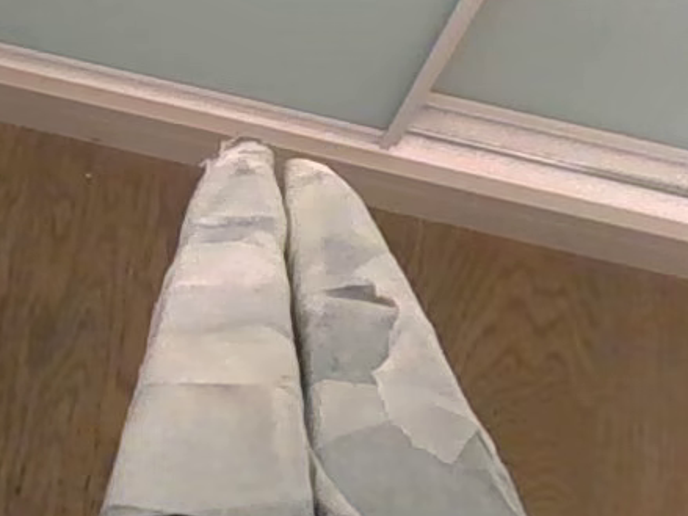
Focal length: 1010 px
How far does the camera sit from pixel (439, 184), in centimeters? 79.2 centimeters
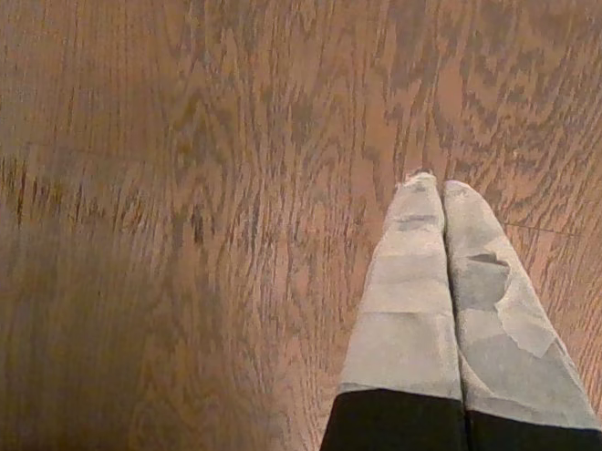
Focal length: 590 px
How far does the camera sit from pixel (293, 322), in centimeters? 58.7 centimeters
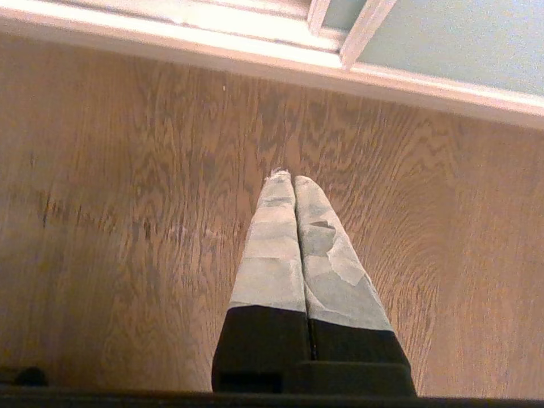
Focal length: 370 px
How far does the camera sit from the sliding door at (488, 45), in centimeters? 44.1 centimeters
